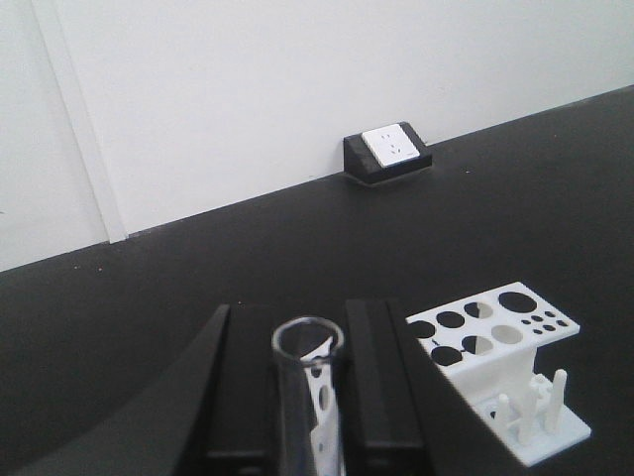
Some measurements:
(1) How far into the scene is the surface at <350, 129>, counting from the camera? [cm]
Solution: 93.5 cm.
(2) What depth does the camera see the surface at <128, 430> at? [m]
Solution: 0.072 m.
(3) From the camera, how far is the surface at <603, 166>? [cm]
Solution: 87.6 cm.
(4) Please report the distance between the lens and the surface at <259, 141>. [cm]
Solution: 85.7 cm.
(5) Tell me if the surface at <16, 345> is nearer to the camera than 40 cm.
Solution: No.
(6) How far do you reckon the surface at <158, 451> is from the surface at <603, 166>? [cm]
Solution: 98.3 cm.
